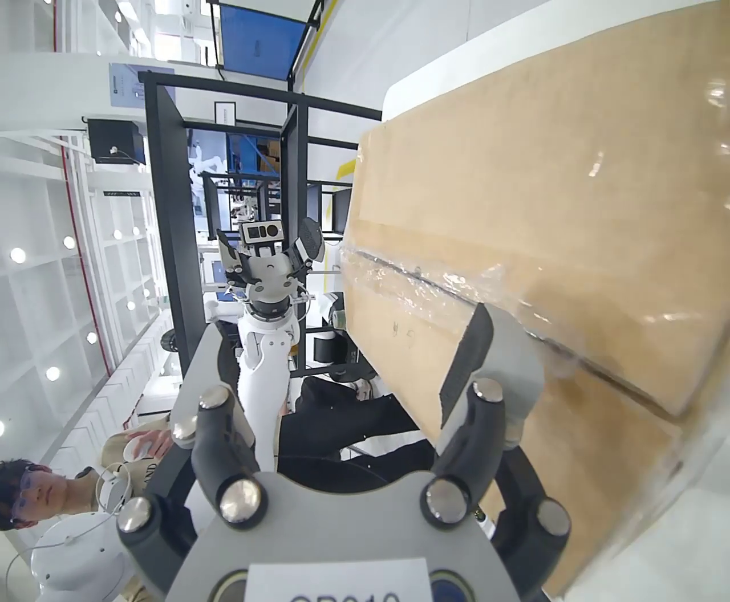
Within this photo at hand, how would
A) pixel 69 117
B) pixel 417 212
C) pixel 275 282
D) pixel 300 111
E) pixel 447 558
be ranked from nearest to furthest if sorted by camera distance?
pixel 447 558, pixel 417 212, pixel 275 282, pixel 300 111, pixel 69 117

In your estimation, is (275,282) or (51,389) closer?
(275,282)

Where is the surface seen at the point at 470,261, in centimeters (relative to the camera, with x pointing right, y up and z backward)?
(6.7, 2.0, -16.1)

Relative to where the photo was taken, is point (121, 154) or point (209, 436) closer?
point (209, 436)

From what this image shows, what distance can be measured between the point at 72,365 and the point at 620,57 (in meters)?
5.489

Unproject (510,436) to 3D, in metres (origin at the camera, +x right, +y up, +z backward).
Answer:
(0.042, -0.038, -0.074)

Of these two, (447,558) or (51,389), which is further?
(51,389)

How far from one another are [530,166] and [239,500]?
15.9 cm

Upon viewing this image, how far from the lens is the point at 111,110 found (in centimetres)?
229.8

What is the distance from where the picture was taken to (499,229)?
140 millimetres

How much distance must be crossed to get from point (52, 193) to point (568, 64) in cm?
556.6

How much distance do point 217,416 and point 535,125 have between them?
0.166m

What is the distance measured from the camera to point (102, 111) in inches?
89.87

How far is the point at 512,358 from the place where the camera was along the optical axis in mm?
79

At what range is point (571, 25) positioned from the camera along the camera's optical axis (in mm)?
226

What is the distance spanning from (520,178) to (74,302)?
555.9 centimetres

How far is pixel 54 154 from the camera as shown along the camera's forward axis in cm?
340.8

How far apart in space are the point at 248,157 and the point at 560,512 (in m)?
2.998

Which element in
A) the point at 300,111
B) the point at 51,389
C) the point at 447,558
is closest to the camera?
the point at 447,558

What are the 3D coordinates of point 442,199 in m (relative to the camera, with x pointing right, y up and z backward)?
(0.057, 0.063, -0.180)

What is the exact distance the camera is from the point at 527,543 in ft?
0.194

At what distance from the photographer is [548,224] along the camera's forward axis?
11.7 centimetres

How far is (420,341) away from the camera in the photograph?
21.4 cm
